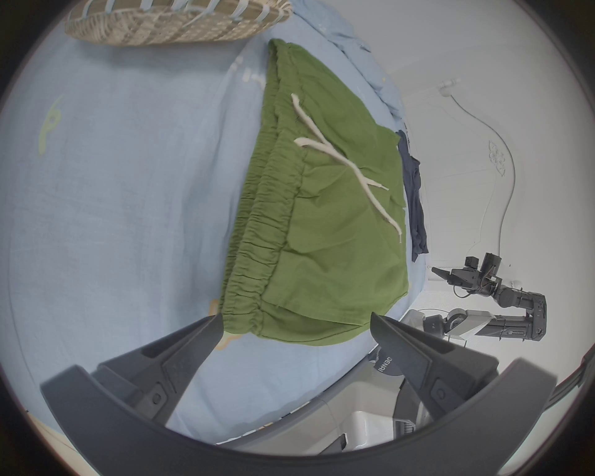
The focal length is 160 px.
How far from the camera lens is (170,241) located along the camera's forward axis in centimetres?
8.5

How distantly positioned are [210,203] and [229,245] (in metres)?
0.033

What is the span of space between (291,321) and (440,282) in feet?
3.342

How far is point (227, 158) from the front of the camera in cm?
11.4

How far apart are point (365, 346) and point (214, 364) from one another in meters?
0.257

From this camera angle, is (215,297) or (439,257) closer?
(215,297)

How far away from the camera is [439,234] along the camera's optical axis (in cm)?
74.4

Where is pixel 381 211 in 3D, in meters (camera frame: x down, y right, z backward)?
(-0.041, 0.130, -0.231)

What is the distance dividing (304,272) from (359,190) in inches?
4.08

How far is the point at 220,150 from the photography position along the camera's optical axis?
10.9 centimetres

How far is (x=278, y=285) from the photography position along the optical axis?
11.8 cm

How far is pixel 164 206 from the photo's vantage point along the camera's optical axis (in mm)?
83

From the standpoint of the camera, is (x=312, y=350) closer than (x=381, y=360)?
Yes

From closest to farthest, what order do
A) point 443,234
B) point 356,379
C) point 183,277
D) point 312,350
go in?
point 183,277 < point 312,350 < point 356,379 < point 443,234

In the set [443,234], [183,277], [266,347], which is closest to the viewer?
[183,277]

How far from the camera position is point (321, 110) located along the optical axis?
160 mm

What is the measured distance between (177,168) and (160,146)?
0.069ft

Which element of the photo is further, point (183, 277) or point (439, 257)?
point (439, 257)

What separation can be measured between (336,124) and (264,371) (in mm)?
288

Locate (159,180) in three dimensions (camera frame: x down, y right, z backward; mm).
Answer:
(-37, -89, -80)

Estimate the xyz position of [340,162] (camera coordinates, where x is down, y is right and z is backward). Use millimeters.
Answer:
(-85, 48, -168)

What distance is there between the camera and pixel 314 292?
5.40 inches

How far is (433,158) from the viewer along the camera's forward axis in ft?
2.521
